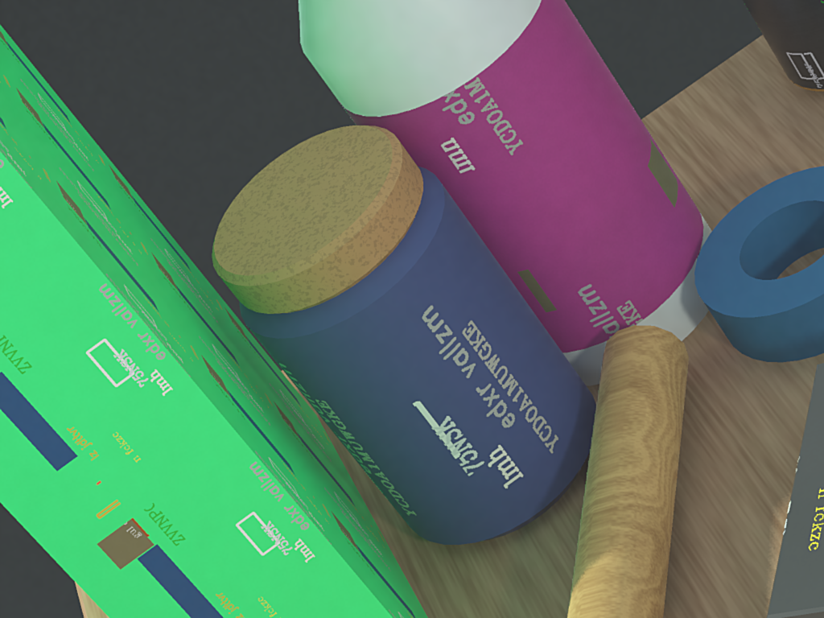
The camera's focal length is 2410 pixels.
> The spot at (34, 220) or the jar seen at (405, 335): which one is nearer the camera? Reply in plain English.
Between the jar seen at (405, 335) and the spot at (34, 220), the nearer to the camera turns out to be the spot at (34, 220).
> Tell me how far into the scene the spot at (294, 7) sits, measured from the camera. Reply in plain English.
The picture puts the spot at (294, 7) at a depth of 2494 mm.
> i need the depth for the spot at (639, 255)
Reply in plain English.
Measured from the camera, the spot at (639, 255) is 705 mm away.
